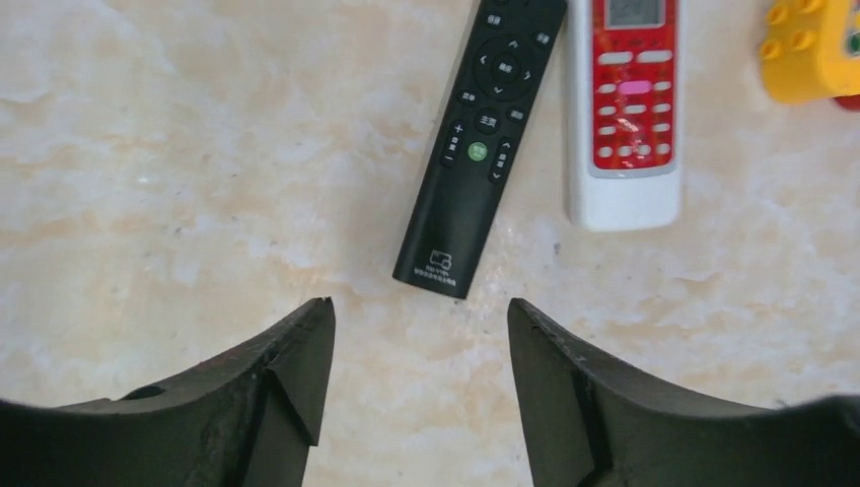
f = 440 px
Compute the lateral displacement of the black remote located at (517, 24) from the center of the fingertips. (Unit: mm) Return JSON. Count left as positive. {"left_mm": -45}
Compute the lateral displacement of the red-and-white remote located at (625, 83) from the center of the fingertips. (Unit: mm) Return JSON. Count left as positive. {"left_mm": -96}
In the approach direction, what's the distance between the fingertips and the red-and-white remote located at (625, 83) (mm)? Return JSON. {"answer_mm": 109}
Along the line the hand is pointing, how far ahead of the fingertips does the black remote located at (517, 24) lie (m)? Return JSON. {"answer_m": 0.127}
